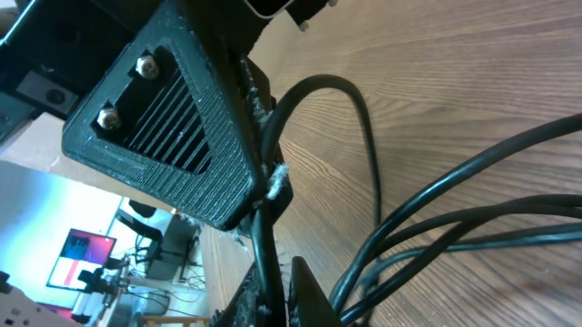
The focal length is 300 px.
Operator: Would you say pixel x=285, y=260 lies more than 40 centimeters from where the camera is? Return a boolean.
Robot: true
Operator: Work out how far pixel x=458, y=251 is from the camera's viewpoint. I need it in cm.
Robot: 25 centimeters
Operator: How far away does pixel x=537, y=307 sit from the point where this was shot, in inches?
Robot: 8 inches
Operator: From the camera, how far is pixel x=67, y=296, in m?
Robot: 2.61 meters
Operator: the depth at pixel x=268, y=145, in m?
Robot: 0.07 meters
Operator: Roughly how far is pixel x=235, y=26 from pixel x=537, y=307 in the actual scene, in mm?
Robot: 255 millimeters
